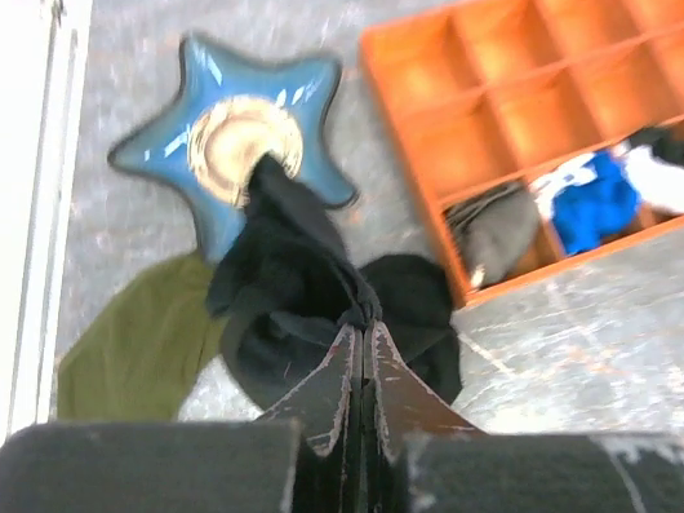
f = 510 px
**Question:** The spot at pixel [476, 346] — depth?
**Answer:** Depth: 44.1cm.

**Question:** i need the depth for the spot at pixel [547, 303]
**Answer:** Approximately 44.9cm.

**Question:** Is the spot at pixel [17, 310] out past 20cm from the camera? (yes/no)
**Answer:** yes

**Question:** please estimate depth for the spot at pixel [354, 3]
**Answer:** 52.3cm.

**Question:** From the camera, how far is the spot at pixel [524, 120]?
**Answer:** It's roughly 48.4cm from the lens.

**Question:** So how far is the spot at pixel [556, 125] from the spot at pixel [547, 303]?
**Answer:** About 17.3cm.

